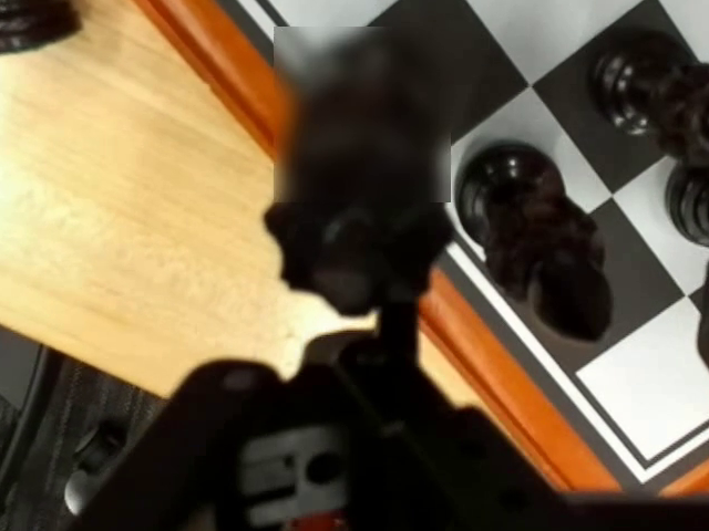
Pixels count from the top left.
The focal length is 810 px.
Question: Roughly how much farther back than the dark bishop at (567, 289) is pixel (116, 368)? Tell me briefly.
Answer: Approximately 12.0 cm.

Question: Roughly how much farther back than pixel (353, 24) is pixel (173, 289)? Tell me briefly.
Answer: Approximately 5.0 cm.

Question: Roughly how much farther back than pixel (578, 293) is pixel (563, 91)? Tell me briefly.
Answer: Approximately 6.3 cm.

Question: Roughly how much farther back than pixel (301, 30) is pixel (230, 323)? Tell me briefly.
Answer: Approximately 5.3 cm.

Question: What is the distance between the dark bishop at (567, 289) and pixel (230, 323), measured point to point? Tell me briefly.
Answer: roughly 13.7 cm

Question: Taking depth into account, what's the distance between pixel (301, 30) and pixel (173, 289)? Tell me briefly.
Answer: 9.4 cm or so.

